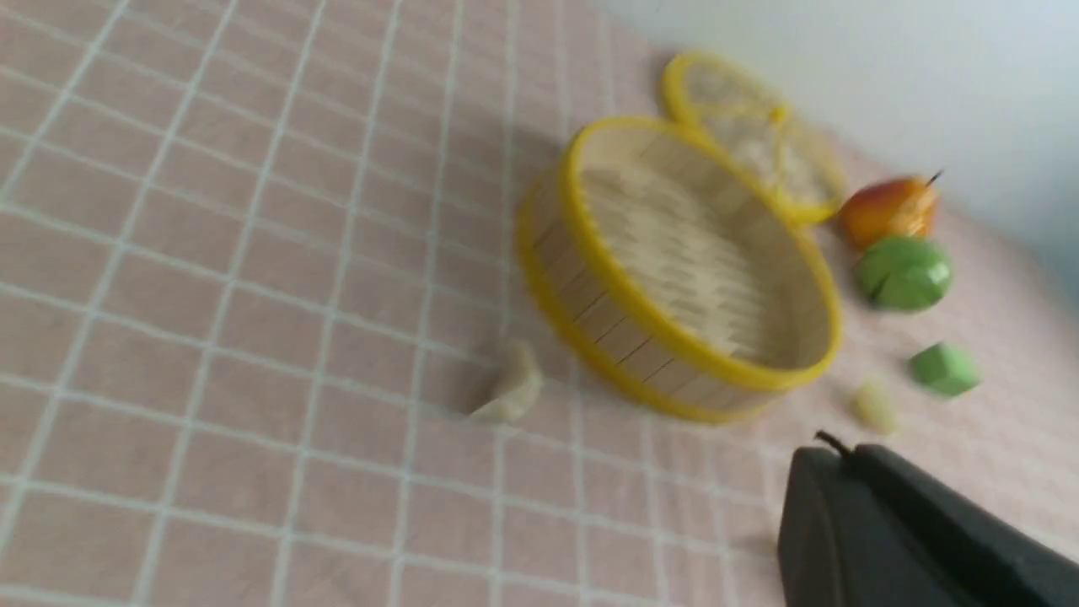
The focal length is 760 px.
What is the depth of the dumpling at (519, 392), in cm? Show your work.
True span: about 2.5 cm
Opposite edges: (499, 379), (534, 402)
Span in the image = sqrt((534 - 499)^2 + (402 - 379)^2) = 42 px
Depth = focal length * true span / span in the image = 760 * 2.5 / 42 = 45.2 cm
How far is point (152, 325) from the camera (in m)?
0.343
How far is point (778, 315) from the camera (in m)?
0.568
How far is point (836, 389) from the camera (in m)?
0.655
